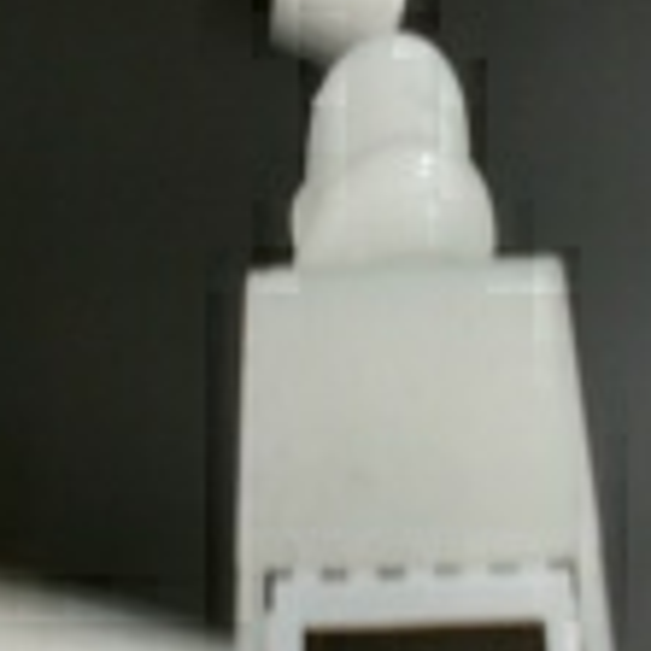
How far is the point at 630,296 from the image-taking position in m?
0.241

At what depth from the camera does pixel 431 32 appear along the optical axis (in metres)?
0.243

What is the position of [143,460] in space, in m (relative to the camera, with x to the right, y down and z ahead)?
(-0.044, 0.018, 0.225)

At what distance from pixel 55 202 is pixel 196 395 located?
43 millimetres

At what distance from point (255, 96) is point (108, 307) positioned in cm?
4.7

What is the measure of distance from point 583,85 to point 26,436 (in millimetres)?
151

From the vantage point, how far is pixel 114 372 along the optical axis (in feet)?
0.742

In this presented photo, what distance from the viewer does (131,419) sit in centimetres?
22.6

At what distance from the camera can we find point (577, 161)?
0.799 ft

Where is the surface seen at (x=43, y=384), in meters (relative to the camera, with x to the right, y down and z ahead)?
(-0.067, 0.008, 0.224)

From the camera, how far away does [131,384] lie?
0.226 meters

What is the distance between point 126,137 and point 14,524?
0.193 ft

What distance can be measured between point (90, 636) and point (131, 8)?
88 mm

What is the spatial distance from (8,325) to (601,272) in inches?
5.87

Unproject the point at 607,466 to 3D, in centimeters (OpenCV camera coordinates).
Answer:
(7.3, 2.0, 23.6)

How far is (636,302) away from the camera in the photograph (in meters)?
0.241

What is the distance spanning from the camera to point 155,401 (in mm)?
227

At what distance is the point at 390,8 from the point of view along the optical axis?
210mm
